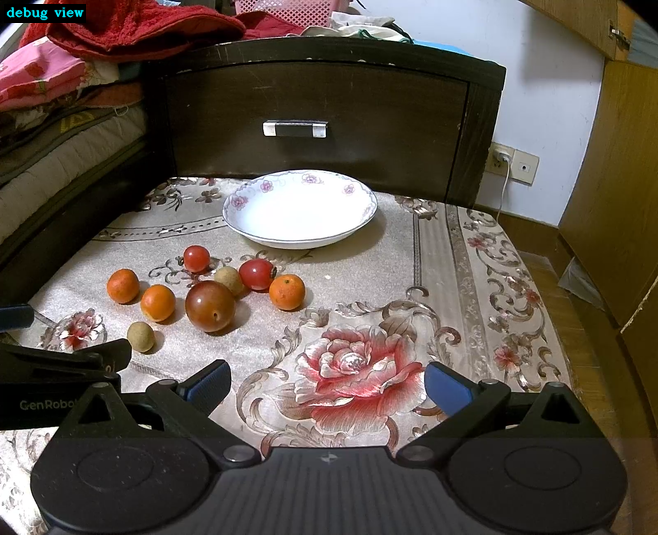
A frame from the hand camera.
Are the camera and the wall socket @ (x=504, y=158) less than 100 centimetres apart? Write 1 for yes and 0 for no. 1
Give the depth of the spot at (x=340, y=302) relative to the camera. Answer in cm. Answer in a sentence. The depth is 27.0 centimetres.
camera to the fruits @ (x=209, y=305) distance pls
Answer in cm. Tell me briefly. 22.3 centimetres or so.
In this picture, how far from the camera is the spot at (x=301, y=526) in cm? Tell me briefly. 3.7 centimetres.
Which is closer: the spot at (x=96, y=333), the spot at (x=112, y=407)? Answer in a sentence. The nearer one is the spot at (x=112, y=407).
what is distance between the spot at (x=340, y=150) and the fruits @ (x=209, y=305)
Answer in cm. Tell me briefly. Somewhere around 29.4 centimetres.
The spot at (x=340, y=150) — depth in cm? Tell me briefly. Around 40.0 centimetres.
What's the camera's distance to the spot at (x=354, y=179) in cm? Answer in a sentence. The spot at (x=354, y=179) sits about 38.6 centimetres away.
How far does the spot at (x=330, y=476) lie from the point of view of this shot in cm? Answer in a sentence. The spot at (x=330, y=476) sits about 5.0 centimetres away.
